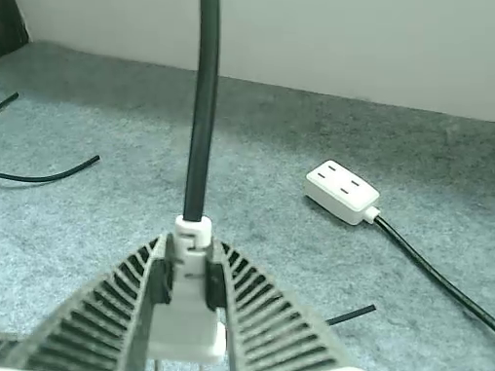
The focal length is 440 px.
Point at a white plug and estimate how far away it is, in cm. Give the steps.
Position in the image: (331, 185)
Opposite edges: (311, 171), (375, 216)
Size in the image = √((375 − 311)² + (216 − 171)²) = 78 px
Real size ≈ 5.5 cm
Distance from the camera = focal length × real size ÷ size in the image = 440 × 5.5 ÷ 78 = 31.0 cm
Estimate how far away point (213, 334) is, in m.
0.119
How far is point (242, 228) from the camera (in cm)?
32.6
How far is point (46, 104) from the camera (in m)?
0.521
